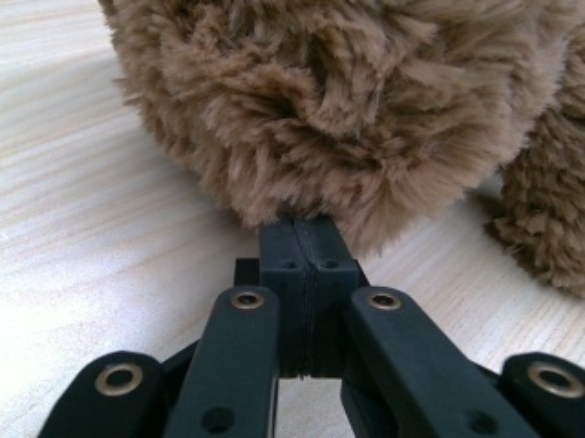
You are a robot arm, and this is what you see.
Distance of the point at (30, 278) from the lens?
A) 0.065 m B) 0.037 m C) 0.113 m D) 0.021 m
C)

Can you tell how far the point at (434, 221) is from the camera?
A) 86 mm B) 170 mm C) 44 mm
B)

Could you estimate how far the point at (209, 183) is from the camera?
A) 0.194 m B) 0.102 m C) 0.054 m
B)

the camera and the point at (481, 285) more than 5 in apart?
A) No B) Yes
B)

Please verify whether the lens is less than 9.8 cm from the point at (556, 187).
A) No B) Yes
A)

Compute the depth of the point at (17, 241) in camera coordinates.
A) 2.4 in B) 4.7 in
B)

